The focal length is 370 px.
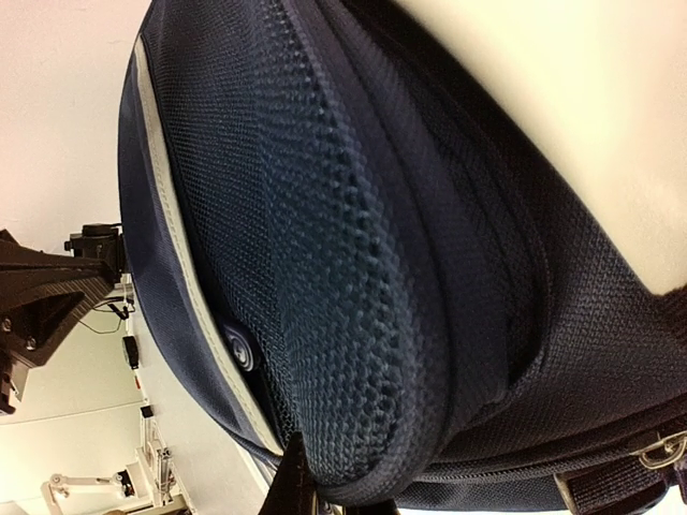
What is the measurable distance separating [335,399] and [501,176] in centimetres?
5.4

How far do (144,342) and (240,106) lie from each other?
2.546 ft

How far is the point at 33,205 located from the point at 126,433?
5.453 ft

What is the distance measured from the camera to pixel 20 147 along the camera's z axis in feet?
1.457

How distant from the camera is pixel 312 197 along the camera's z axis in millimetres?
61

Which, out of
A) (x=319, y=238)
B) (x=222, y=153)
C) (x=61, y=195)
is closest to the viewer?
(x=319, y=238)

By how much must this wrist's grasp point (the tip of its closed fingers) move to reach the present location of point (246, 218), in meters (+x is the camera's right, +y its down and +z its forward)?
(-0.026, -0.062, 0.002)

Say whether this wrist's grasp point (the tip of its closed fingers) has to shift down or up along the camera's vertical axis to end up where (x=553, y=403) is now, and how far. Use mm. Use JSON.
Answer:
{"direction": "up", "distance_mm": 19}

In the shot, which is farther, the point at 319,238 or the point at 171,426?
the point at 171,426

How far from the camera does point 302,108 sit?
0.061 meters

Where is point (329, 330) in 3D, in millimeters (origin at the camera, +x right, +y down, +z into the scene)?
(-1, 12, 60)

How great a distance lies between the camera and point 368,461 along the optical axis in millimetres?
56

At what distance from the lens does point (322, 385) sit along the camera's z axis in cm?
6.2

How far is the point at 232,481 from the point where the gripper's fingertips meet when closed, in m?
0.438

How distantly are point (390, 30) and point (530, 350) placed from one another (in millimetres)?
80

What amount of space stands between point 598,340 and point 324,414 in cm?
5.7

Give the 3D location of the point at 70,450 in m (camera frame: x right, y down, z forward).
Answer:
(-1.440, 1.039, 1.461)

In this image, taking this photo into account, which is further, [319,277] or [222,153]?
[222,153]

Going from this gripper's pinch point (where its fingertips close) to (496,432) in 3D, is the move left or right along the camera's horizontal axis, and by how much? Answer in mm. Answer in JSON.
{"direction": "right", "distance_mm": 34}

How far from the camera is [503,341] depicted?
0.210ft

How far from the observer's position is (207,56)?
0.336 feet

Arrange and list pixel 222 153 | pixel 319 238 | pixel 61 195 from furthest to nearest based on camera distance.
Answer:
pixel 61 195 > pixel 222 153 > pixel 319 238

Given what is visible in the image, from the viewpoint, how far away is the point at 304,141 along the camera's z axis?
62 millimetres

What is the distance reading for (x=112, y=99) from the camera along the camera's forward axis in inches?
19.69

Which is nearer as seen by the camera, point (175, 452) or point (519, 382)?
point (519, 382)

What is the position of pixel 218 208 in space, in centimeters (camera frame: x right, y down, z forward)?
(-3.4, -1.5, 10.4)

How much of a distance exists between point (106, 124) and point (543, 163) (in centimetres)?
66.7
